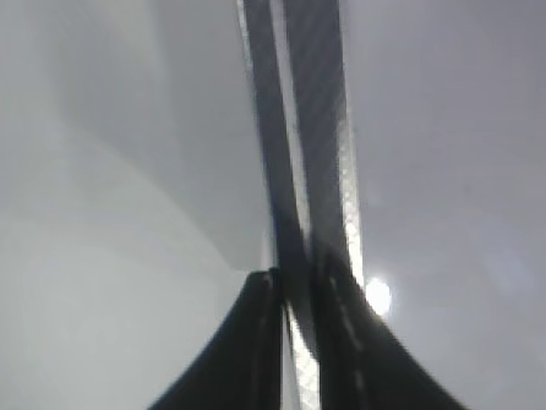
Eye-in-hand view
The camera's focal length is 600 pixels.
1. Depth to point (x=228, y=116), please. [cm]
11.4 centimetres.
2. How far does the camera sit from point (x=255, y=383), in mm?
81 millimetres.
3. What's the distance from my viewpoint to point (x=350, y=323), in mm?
96 millimetres.
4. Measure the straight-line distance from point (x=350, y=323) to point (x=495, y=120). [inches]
2.0 inches.
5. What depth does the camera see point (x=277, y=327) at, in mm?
98 millimetres.
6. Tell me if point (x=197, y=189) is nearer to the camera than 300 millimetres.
Yes.
